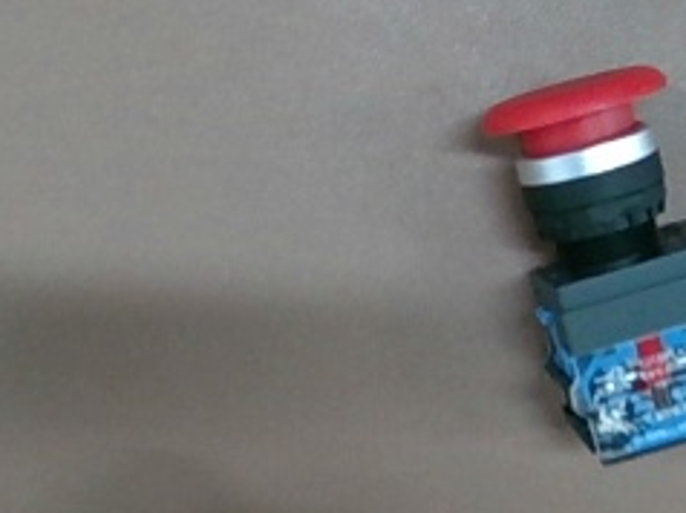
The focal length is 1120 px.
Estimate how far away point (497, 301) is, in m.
0.26
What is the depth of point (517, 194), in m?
0.25
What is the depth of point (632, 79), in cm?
22.1
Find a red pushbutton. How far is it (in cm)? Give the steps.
Position in the image: (569, 113)
Edge pixels: (514, 134), (667, 83)
Apparent size = sqrt((667 - 514)^2 + (134 - 83)^2) = 161 px
True size: about 3.2 cm
Distance = focal length * true size / apparent size = 1120 * 3.2 / 161 = 22.3 cm
